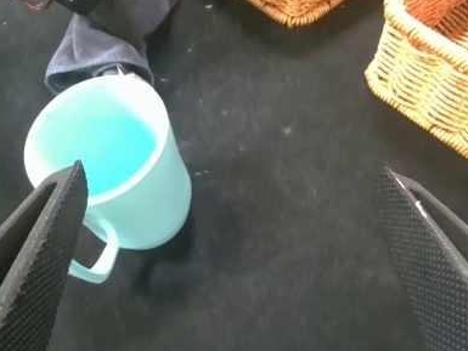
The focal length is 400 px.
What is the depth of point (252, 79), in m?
0.322
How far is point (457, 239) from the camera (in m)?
0.091
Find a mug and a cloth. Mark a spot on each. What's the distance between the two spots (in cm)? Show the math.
Mug: pixel (101, 126), depth ≈ 24.4 cm
Cloth: pixel (103, 44), depth ≈ 31.3 cm
Offset across the image ≈ 8.0 cm
Depth offset = 31.3 − 24.4 = 6.9 cm
Total distance = √(offset across the image² + depth offset²) = √(8.0² + 6.9²) = 10.6 cm
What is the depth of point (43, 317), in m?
0.090
